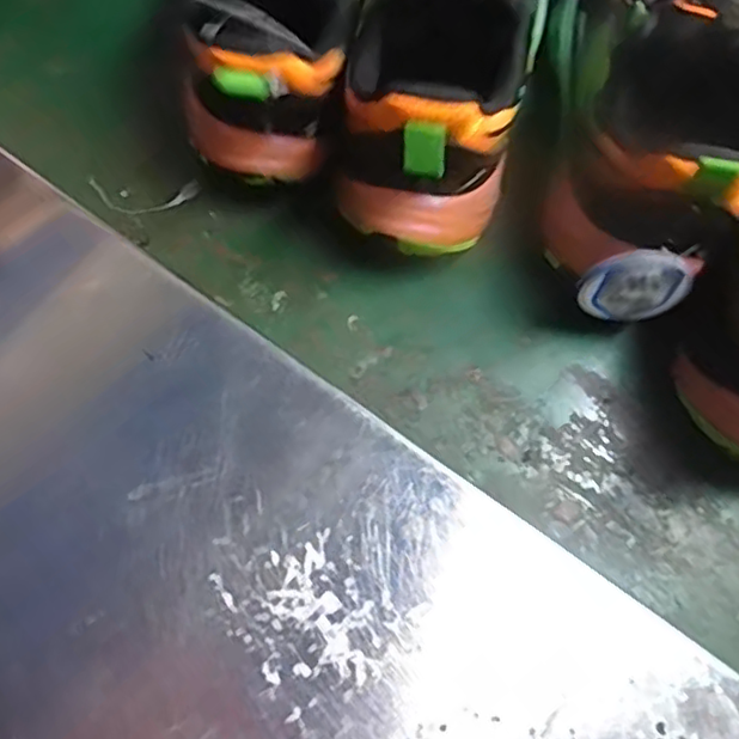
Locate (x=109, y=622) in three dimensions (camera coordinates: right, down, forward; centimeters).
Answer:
(-10.5, 10.1, 29.8)

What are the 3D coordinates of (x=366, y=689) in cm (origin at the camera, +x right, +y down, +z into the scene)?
(-0.1, 12.5, 29.3)

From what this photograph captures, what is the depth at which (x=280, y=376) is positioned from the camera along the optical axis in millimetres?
331

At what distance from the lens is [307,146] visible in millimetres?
350

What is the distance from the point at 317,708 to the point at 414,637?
0.046m

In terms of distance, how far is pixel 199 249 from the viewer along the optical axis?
378 millimetres

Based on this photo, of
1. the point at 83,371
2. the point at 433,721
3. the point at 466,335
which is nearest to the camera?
the point at 433,721

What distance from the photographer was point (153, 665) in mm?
293

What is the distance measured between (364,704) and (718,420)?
0.196 meters

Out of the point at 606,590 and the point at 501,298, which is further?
the point at 501,298

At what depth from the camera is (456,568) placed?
0.307 metres

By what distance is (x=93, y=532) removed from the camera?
12.17 inches

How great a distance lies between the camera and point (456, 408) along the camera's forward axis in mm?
358

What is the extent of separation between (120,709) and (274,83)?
24.9 centimetres

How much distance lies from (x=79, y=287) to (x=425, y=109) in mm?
184

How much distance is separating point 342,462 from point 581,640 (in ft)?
0.400

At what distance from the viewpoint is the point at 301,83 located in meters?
0.296

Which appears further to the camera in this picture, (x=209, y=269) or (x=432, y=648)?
(x=209, y=269)

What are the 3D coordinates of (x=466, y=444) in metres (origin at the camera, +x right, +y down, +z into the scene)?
(0.048, 0.036, 0.353)

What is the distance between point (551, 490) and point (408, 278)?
129 millimetres

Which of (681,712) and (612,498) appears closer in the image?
(681,712)

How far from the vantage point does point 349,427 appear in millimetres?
323

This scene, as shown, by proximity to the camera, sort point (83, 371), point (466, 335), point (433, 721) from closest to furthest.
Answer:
1. point (433, 721)
2. point (83, 371)
3. point (466, 335)
